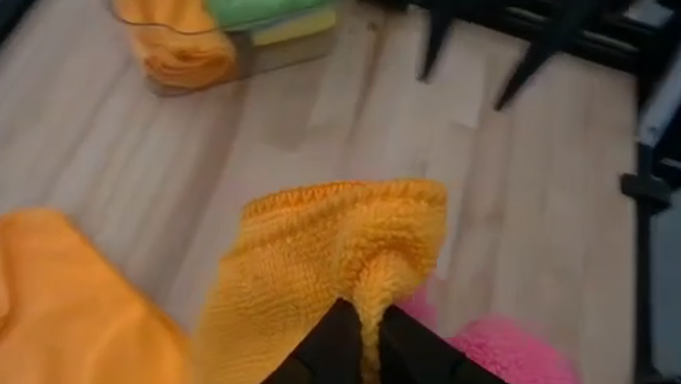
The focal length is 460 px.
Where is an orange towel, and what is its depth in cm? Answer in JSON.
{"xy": [44, 338], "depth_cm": 37.2}
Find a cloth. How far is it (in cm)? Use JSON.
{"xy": [185, 51], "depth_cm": 46.5}
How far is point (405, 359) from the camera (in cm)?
7.5
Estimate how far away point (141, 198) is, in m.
0.44
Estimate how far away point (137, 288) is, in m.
0.40
